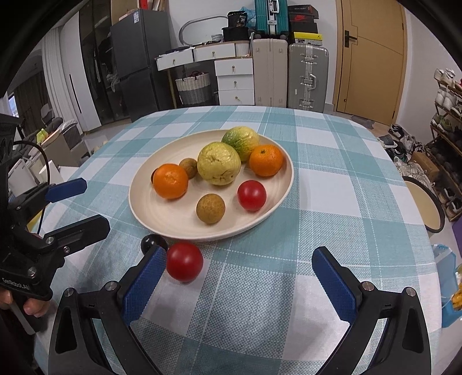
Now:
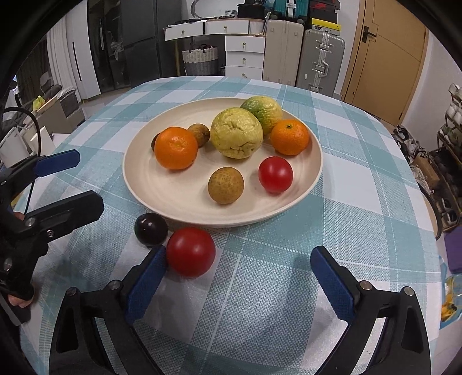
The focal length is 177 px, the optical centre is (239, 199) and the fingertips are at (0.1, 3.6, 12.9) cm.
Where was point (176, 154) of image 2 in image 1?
[170, 186]
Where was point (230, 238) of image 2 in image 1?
[216, 250]
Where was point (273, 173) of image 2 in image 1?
[248, 195]
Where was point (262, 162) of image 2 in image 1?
[239, 186]
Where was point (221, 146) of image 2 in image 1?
[205, 176]
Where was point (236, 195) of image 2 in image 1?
[218, 215]
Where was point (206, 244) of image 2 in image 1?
[196, 255]
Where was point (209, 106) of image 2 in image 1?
[198, 139]
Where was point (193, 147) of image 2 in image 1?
[183, 179]
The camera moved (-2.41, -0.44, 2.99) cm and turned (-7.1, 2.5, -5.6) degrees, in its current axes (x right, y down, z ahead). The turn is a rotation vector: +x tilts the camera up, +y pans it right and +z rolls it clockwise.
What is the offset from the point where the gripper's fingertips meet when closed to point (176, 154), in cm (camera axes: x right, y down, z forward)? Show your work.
In image 1: (170, 186)
Lens distortion: small
Without the rotation = (170, 186) rotated by (7.1, -2.5, 5.6) degrees = (162, 156)
Parallax in x = 162 - 176 = -14 px
Pixels from centre = 162 - 239 = -77 px
Depth = (focal length × move right - pixels from centre × move ahead) / parallax = (177 × (-2.41) - (-77) × 2.99) / (-14) = (-426.57 - (-230.23)) / (-14) = -196.34 / (-14) = 14.0 cm
Right of the camera ≈ -5.4 cm
Down from the camera ≈ -3.9 cm
From the fingertips = (right, down, depth) - fingertips = (-5.4, -3.9, 14.0) - (0.1, 3.6, 12.9) = (-5.5, -7.5, 1.1) cm
Between the fingers? no
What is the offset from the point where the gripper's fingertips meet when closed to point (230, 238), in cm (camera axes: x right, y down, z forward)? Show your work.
In image 1: (216, 250)
Lens distortion: small
Without the rotation = (216, 250) rotated by (7.1, -2.5, 5.6) degrees = (205, 224)
Parallax in x = 205 - 230 = -25 px
Pixels from centre = 205 - 239 = -34 px
Depth = (focal length × move right - pixels from centre × move ahead) / parallax = (177 × (-2.41) - (-34) × 2.99) / (-25) = (-426.57 - (-101.66)) / (-25) = -324.91 / (-25) = 13.0 cm
Right of the camera = (x - centre x) × depth / focal length = (230 - 239) × 13.0 / 177 = -0.7 cm
Down from the camera = (y - centre y) × depth / focal length = (238 - 199) × 13.0 / 177 = 2.9 cm
From the fingertips = (right, down, depth) - fingertips = (-0.7, 2.9, 13.0) - (0.1, 3.6, 12.9) = (-0.8, -0.7, 0.1) cm
Between the fingers? yes
